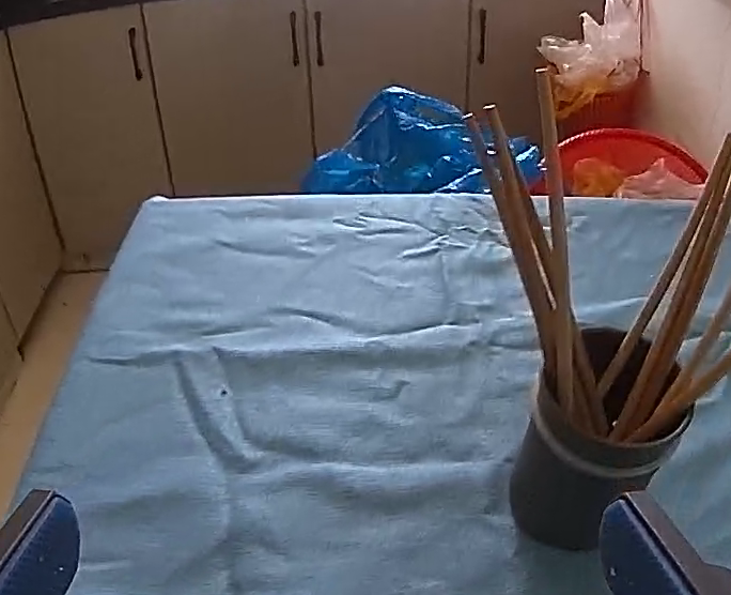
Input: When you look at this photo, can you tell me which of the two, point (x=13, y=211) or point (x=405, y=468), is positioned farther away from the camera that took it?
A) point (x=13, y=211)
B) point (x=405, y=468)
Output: A)
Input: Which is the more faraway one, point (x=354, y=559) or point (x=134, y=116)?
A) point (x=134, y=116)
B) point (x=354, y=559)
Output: A)
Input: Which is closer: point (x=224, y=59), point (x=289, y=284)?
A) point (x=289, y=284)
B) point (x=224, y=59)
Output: A)
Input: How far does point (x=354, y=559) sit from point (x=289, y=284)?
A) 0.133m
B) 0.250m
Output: B)
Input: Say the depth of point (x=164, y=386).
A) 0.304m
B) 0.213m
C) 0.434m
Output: C)
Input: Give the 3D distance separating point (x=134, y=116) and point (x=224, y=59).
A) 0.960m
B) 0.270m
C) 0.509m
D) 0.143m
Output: B)
